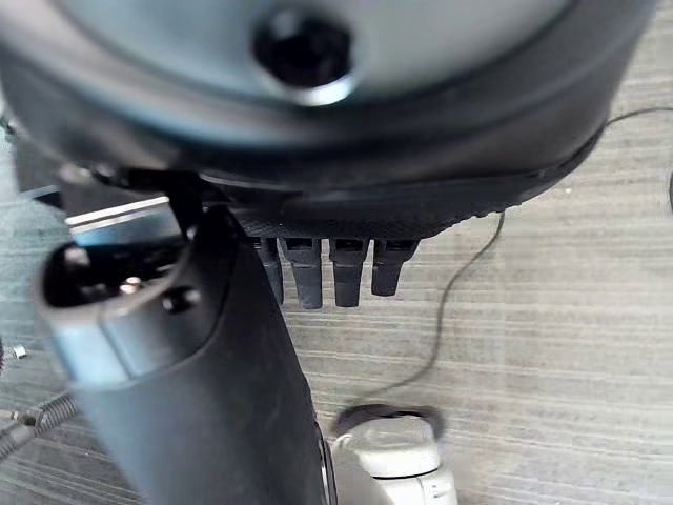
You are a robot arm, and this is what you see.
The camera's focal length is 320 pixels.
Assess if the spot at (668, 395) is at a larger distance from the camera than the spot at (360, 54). Yes.
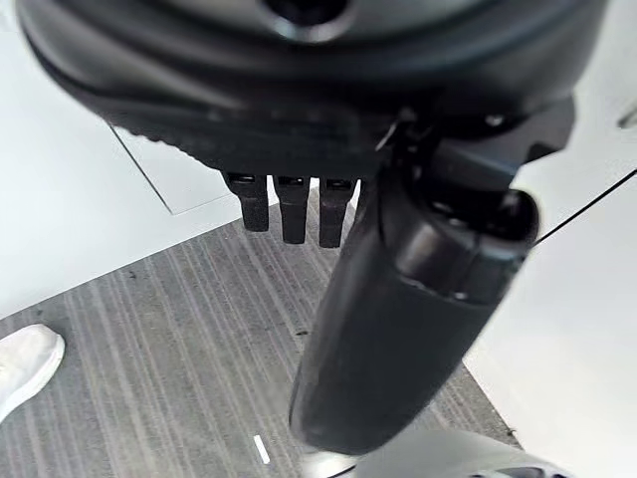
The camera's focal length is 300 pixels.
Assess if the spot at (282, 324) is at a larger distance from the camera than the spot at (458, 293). Yes.
